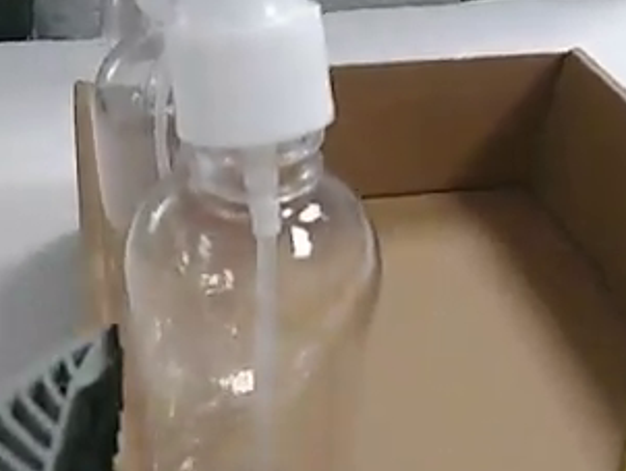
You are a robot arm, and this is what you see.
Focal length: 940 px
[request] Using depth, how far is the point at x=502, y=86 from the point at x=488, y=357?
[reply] 9.2 cm
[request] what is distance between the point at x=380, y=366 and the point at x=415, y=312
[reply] 2.5 cm
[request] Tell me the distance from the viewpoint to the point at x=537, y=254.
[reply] 32.8 cm
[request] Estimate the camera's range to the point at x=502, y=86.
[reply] 32.3 cm
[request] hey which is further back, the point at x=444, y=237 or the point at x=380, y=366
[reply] The point at x=444, y=237
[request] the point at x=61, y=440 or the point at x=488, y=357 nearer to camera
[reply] The point at x=61, y=440
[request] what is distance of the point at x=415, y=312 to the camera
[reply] 30.1 cm
